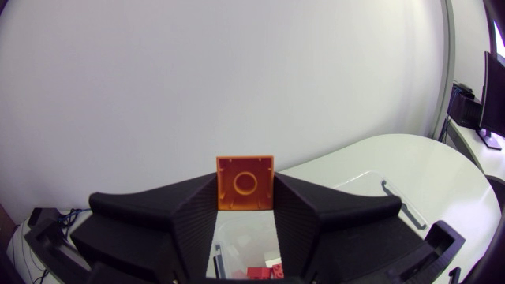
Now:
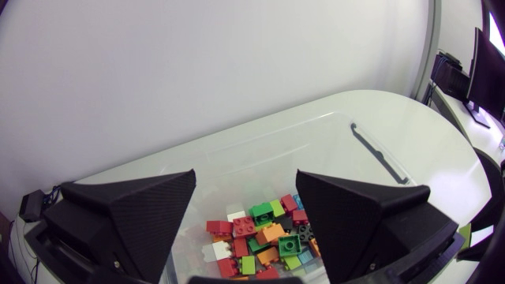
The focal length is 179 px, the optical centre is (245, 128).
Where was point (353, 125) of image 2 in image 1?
[383, 182]
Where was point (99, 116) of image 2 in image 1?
[133, 155]
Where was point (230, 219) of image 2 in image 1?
[269, 265]
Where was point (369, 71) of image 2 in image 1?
[390, 114]
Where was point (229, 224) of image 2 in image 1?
[268, 269]
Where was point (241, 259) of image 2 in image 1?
out of view
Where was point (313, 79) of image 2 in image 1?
[341, 127]
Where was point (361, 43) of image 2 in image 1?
[384, 88]
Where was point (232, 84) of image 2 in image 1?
[268, 135]
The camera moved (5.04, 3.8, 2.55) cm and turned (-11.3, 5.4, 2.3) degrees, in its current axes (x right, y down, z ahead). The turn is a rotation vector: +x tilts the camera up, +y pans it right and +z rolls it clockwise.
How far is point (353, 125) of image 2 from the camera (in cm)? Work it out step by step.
Match in image 1: (383, 182)
Lens distortion: too large to triangulate
Depth ≈ 23.1 cm
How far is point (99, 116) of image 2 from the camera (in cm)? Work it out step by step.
Match in image 1: (133, 155)
Lens distortion: too large to triangulate
Depth ≈ 35.2 cm
